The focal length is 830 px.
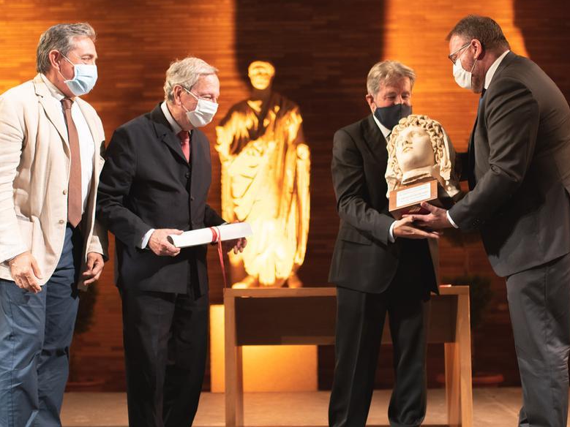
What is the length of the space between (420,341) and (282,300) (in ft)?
3.48

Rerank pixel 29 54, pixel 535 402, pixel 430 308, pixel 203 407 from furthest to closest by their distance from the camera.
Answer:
pixel 29 54
pixel 203 407
pixel 430 308
pixel 535 402

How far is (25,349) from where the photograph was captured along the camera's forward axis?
2.62 meters

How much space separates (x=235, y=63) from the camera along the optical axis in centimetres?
668

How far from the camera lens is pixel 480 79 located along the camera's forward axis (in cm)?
294

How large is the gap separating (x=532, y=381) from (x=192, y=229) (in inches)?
51.3

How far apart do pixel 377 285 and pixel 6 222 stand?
129cm

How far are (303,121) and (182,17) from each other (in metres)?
1.30

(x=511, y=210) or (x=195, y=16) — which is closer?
(x=511, y=210)

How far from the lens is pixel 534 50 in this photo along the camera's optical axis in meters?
6.64

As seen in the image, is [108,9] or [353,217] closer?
[353,217]

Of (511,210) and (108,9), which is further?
(108,9)

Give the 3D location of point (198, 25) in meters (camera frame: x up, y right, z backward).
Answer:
(1.52, -0.70, -6.71)

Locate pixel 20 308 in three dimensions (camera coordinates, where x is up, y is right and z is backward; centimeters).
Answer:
(-30, -84, -263)

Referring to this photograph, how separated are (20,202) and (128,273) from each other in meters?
0.48

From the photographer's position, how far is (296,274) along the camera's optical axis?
6397 mm

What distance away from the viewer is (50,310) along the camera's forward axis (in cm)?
278

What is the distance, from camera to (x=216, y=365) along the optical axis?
610 centimetres

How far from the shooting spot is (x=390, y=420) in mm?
3115

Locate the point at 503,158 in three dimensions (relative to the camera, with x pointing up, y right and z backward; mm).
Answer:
(179, 708, -2700)

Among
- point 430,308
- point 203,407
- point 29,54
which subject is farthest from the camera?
point 29,54

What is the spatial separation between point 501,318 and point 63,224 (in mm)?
4639

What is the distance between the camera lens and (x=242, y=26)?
6706 mm
